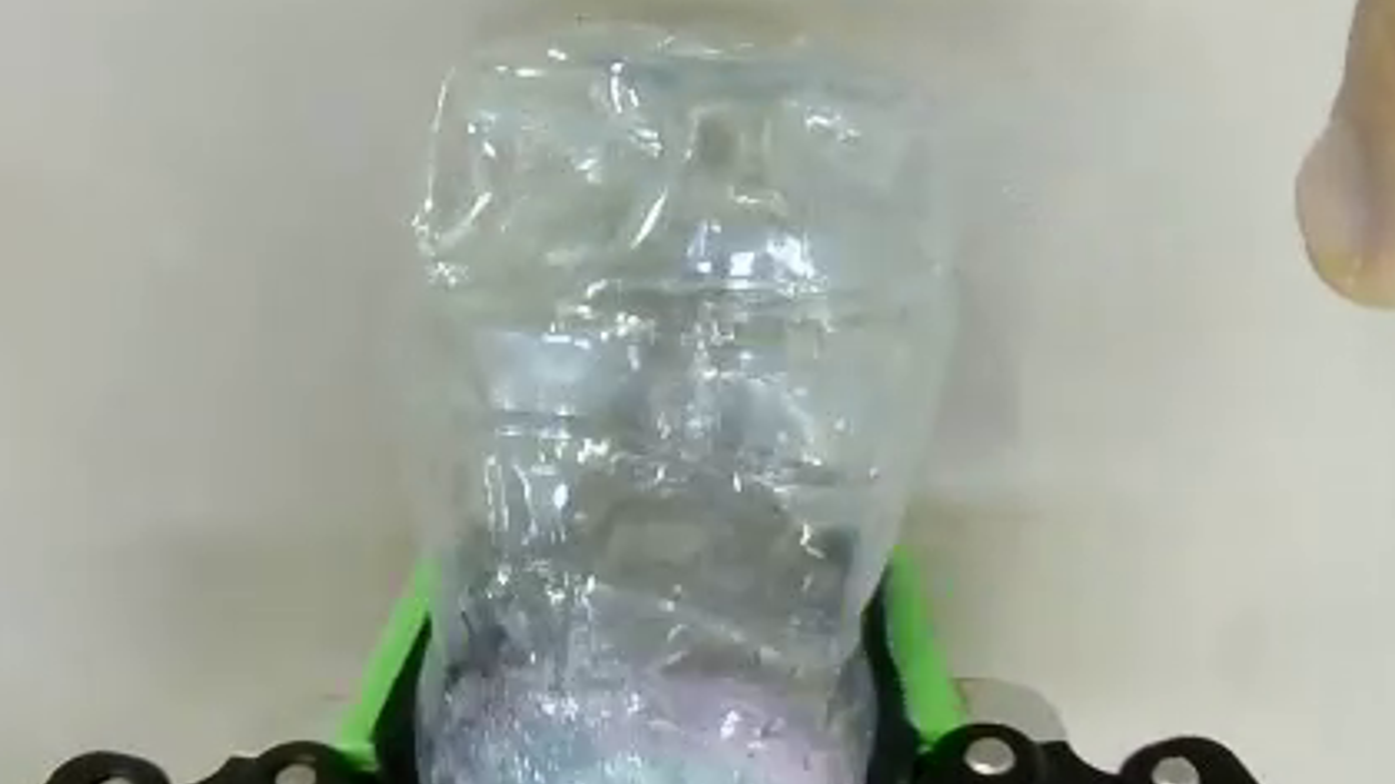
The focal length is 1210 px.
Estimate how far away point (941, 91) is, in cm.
13.6
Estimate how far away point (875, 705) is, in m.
0.12
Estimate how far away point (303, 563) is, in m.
0.15
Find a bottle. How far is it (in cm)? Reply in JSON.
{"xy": [682, 237], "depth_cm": 12.2}
